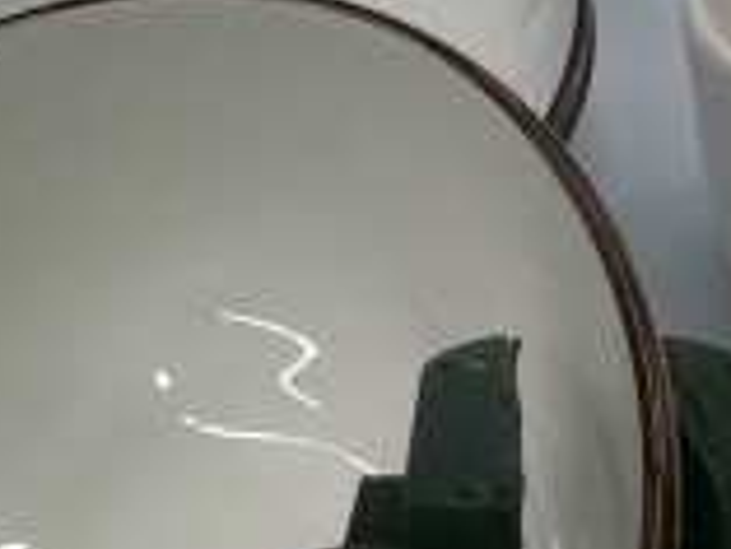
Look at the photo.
I need to know: is point <16, 276> nearer the camera than point <672, 141> is? Write 1 for yes and 0 for no.
1
How far apart are point <109, 211> and point <705, 332> in real space, point to point?
118 mm
How far is point <672, 141> away from point <193, 323>?
125 mm
distance camera point <183, 537>
183 mm
For this image, determine the depth of point <705, 332>.
204 mm
